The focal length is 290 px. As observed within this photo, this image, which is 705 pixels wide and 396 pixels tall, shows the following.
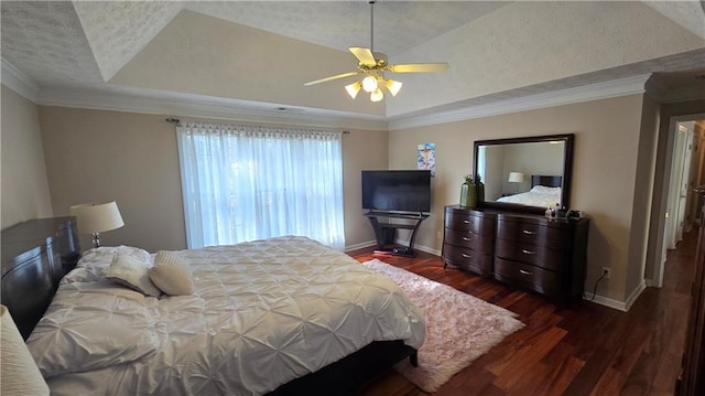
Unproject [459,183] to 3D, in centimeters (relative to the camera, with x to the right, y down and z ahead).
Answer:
(162, -22, 438)

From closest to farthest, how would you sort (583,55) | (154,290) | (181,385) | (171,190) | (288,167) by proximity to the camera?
(181,385)
(154,290)
(583,55)
(171,190)
(288,167)

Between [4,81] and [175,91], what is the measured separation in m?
1.16

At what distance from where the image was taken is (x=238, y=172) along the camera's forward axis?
12.8ft

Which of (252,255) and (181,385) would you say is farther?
(252,255)

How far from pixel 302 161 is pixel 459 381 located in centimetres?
337

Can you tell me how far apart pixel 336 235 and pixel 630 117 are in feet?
12.7

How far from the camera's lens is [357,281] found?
2.03 meters

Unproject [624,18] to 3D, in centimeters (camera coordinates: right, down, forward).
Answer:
(219, -145, 235)

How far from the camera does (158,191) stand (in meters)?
3.45

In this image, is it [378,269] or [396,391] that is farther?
[378,269]

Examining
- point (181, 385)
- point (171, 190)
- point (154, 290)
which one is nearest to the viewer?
point (181, 385)

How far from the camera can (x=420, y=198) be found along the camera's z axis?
180 inches

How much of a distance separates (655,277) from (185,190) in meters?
5.68

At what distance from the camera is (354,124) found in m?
4.95

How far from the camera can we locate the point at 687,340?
1377 mm

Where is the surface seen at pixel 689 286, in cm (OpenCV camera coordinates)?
(391, 102, 338)

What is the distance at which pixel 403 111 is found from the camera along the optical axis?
173 inches

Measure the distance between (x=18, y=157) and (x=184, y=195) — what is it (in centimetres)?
144

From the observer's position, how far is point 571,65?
2.68 meters

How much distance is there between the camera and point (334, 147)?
4727 mm

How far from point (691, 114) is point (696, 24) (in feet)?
5.03
